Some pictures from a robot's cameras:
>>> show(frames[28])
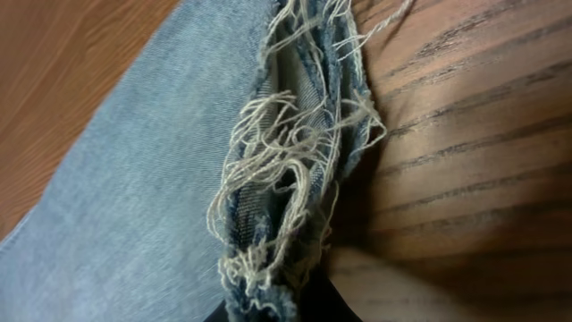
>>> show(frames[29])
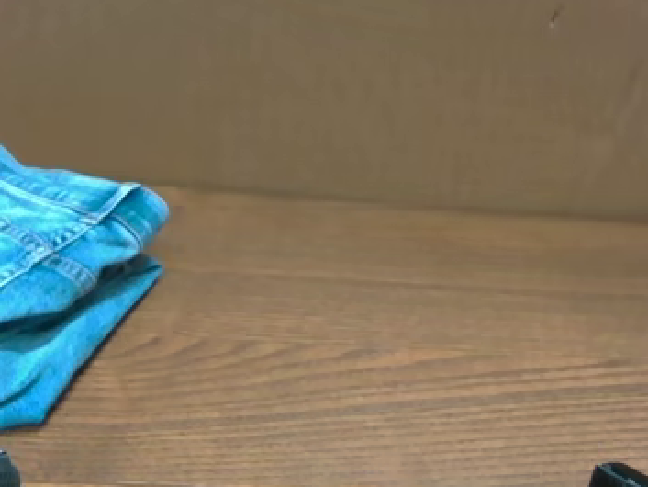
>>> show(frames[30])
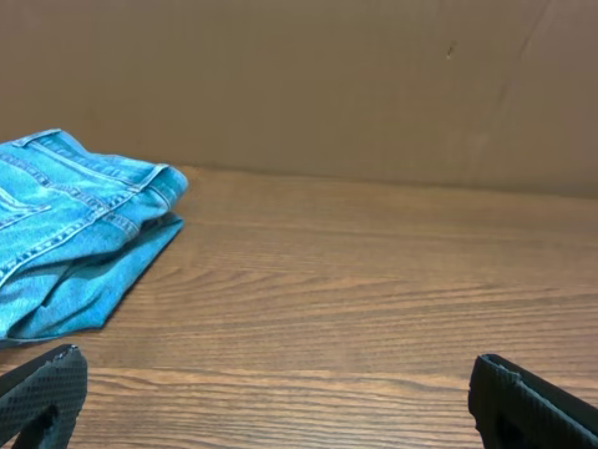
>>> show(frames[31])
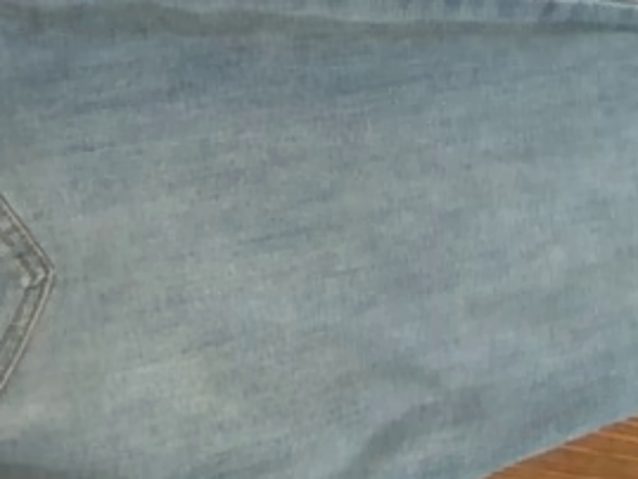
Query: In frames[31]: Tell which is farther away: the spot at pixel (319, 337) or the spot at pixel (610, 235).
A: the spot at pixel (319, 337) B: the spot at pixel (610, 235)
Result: B: the spot at pixel (610, 235)
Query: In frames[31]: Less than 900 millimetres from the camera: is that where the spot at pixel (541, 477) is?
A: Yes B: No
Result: A: Yes
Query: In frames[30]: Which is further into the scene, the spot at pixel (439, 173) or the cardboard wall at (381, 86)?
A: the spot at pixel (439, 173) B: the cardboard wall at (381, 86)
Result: A: the spot at pixel (439, 173)
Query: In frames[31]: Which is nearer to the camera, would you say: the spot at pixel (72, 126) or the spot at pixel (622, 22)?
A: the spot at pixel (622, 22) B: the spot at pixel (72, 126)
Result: B: the spot at pixel (72, 126)
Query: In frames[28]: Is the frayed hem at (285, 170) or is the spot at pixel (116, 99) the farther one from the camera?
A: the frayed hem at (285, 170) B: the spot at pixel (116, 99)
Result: B: the spot at pixel (116, 99)
